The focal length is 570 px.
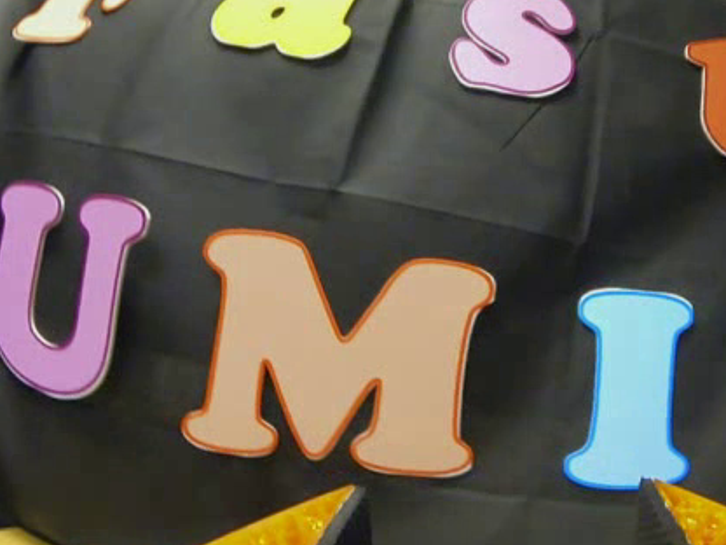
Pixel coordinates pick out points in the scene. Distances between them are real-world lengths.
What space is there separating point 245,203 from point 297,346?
21.5 cm

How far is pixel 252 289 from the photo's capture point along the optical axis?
687 millimetres

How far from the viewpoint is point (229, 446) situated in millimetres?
655

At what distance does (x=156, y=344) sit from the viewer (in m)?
0.69

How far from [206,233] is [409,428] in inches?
14.66

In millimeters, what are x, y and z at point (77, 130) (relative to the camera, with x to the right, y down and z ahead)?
(-431, -221, 721)

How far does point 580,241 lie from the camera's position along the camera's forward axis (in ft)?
2.30

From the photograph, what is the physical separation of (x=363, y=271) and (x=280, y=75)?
0.34m

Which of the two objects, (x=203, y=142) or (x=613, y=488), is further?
(x=203, y=142)

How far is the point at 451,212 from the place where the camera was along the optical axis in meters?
0.71

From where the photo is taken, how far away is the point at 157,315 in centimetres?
69.5

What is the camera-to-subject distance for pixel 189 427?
0.66 metres

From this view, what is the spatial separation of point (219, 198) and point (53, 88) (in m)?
0.36

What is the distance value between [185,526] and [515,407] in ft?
1.56

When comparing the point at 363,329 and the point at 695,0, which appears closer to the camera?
the point at 363,329

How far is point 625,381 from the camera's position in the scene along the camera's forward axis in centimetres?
65.4

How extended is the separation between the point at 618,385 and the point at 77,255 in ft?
2.44

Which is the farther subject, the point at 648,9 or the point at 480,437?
the point at 648,9

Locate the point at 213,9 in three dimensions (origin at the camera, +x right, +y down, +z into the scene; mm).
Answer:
(-258, -452, 770)

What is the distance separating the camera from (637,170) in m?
0.72

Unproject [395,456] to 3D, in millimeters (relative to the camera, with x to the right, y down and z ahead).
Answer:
(30, 252, 646)
